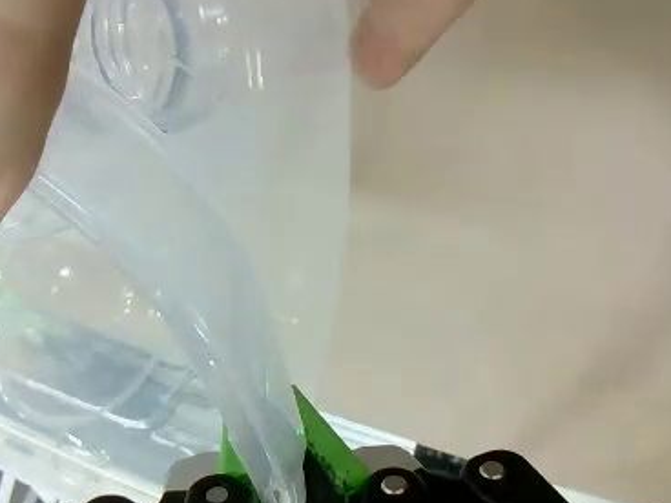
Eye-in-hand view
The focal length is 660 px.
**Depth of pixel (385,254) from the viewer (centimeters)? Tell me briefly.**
The camera sees pixel (385,254) at a depth of 36.3 centimeters.

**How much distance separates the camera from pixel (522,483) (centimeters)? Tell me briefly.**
From the viewpoint of this photo, pixel (522,483) is 11.4 centimeters away.

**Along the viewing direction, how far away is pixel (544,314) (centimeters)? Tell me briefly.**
The depth of pixel (544,314) is 35.7 centimeters.

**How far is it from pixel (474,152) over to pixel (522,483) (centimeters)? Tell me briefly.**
The straight-line distance between pixel (474,152) and pixel (522,483) is 20.3 centimeters.

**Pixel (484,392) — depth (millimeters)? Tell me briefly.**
From the viewpoint of this photo, pixel (484,392) is 428 millimeters away.

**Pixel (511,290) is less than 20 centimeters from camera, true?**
no

